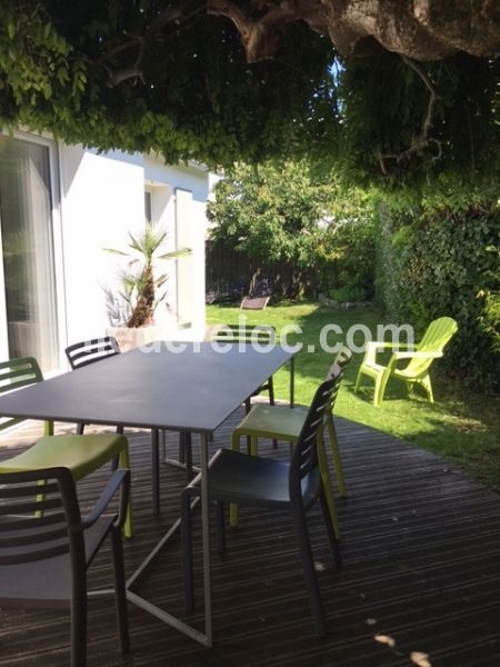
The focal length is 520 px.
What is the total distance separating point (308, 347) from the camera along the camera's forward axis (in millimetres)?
8266

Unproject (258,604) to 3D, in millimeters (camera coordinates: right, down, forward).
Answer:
(35, 1148, 2195)

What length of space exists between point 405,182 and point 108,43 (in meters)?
1.64

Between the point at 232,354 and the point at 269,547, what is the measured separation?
1.26m

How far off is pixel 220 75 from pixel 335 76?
59 cm

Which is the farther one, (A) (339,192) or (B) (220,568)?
(A) (339,192)

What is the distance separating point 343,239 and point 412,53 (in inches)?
438

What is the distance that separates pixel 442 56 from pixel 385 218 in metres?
6.49

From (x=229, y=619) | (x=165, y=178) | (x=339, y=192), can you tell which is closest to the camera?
(x=229, y=619)

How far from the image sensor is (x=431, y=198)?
3.39m

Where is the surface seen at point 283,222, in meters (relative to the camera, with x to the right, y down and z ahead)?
(0.87, -2.84, 13.27)

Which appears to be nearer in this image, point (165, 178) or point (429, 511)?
point (429, 511)

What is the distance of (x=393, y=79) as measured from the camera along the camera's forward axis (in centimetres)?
247

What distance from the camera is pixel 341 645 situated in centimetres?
196

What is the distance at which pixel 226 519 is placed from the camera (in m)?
2.90

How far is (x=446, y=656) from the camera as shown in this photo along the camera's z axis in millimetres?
1904

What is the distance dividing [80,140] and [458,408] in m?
4.32

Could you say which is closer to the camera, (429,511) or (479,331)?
(429,511)

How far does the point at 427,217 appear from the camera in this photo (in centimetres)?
607

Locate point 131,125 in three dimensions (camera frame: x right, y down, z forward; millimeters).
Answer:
(-554, -975, 2422)

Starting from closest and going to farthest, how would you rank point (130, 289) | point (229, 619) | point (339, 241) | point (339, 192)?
1. point (229, 619)
2. point (339, 192)
3. point (130, 289)
4. point (339, 241)

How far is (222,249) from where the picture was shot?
1393cm

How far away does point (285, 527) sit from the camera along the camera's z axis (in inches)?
111
